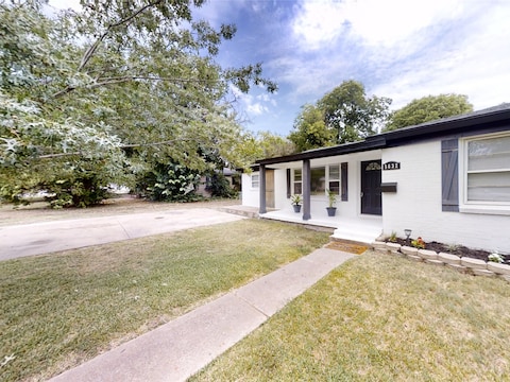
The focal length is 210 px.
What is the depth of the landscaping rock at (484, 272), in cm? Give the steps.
Endpoints: (472, 271), (495, 273)
Real size ≈ 36.5 cm
Apparent size = √((495 − 472)² + (273 − 271)²) = 23 px
Depth = focal length × real size ÷ apparent size = 210 × 36.5 ÷ 23 = 333.3 cm
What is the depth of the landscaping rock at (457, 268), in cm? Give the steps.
Endpoints: (446, 263), (467, 272)
Real size ≈ 39.6 cm
Apparent size = √((467 − 446)² + (272 − 263)²) = 23 px
Depth = focal length × real size ÷ apparent size = 210 × 39.6 ÷ 23 = 361.6 cm
